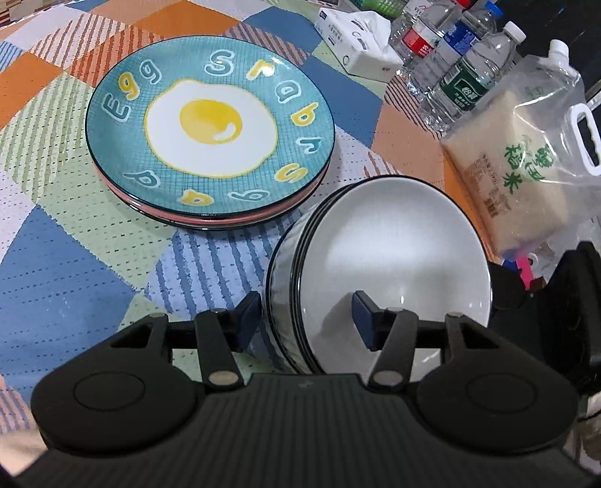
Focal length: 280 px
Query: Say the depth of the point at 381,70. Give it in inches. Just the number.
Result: 14.6
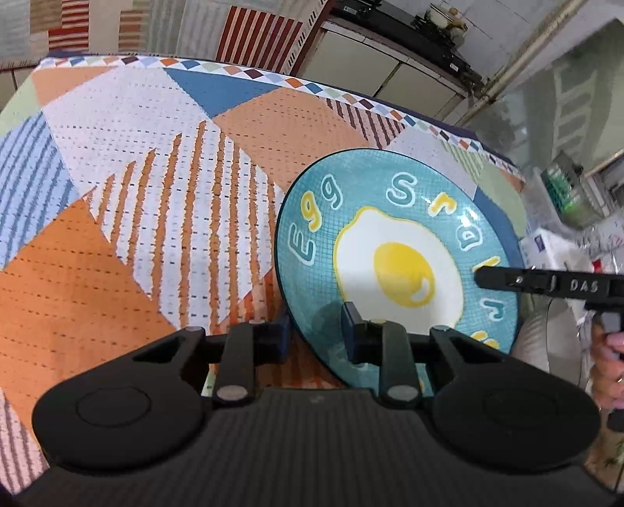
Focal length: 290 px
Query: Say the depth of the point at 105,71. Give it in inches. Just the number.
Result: 7.6
